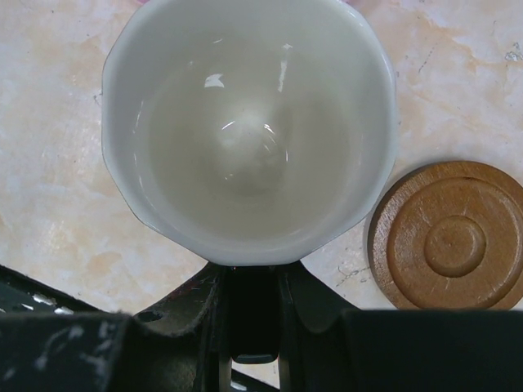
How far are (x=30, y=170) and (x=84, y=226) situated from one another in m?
0.049

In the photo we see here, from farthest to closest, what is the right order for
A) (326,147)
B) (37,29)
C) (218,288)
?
(37,29) > (326,147) > (218,288)

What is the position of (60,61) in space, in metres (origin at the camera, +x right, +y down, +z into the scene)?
(-0.127, -0.085, 0.223)

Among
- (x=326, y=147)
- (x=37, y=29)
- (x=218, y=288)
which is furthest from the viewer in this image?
(x=37, y=29)

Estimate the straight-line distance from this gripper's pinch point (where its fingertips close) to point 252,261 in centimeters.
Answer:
4.7

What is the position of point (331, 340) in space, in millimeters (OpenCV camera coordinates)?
(7, 13, 33)

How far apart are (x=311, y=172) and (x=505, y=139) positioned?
0.174 metres

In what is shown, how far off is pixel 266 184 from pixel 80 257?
16.2 centimetres

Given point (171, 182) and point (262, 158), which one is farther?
point (262, 158)

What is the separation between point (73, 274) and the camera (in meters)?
0.234

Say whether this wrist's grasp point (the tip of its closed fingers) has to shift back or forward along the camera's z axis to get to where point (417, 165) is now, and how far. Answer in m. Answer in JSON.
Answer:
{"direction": "forward", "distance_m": 0.077}

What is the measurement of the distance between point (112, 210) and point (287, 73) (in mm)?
161

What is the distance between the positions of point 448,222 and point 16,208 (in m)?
0.280

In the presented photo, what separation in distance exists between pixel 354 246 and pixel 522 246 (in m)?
0.106

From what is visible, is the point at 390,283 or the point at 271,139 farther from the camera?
the point at 390,283

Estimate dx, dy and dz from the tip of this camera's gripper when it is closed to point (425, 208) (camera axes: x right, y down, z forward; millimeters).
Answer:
(105, -13, 72)

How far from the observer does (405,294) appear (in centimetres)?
22.5

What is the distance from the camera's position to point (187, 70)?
0.375ft

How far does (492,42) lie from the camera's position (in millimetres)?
220

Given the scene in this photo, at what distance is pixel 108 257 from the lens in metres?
0.233

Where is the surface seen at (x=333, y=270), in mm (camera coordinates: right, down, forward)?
(47, 49, 232)

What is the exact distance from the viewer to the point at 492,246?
222 mm

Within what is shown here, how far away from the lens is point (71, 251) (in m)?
0.233

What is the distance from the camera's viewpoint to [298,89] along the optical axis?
0.404ft

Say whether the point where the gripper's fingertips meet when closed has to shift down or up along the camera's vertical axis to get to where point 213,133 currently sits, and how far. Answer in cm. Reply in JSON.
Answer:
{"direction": "up", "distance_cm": 4.5}

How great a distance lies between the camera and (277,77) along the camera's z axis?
123 millimetres

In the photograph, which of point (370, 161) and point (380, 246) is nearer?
point (370, 161)
